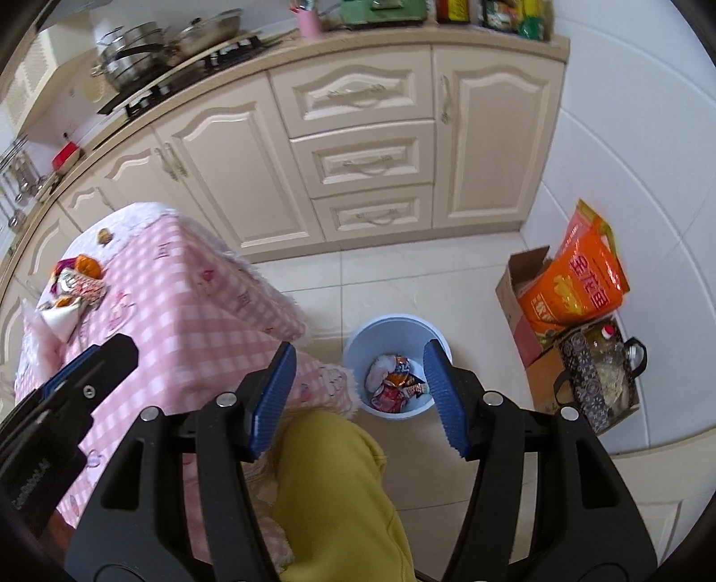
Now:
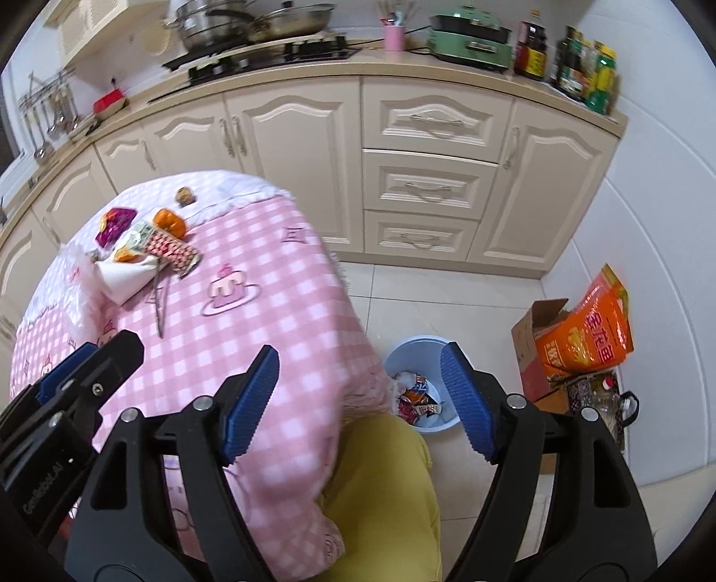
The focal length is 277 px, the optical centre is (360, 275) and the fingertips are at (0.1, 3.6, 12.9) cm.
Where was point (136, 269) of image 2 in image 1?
[66, 311]
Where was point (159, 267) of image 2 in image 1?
[83, 304]
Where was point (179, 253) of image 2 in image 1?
[90, 290]
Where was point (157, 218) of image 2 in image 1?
[77, 263]
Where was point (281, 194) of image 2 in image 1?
[167, 213]
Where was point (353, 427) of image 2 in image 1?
[287, 429]
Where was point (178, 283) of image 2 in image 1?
[95, 315]
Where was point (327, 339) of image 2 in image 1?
[168, 345]
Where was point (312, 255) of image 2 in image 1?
[170, 266]
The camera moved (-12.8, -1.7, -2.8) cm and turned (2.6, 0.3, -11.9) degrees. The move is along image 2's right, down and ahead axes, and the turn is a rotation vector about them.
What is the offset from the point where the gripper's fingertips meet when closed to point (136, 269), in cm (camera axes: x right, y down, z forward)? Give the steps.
Match in image 1: (66, 311)
Lens distortion: too large to triangulate
Depth by eye ≈ 20.5 cm
Right of the camera ≈ -21.9 cm
Down from the camera ≈ -0.6 cm
From the fingertips = (right, down, depth) - fingertips = (-21.9, -0.6, 20.5) - (0.1, 3.6, 12.9) = (-22.0, -4.2, 7.6) cm
Would the fingertips close on that exact spot? no
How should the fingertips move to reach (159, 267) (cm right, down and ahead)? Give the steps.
Match in image 1: (83, 304)
Lens distortion: too large to triangulate
Depth by eye ≈ 22.5 cm
Right of the camera ≈ -20.2 cm
Down from the camera ≈ -0.8 cm
From the fingertips = (right, down, depth) - fingertips = (-20.2, -0.8, 22.5) - (0.1, 3.6, 12.9) = (-20.3, -4.4, 9.6) cm
Would the fingertips close on that exact spot? no
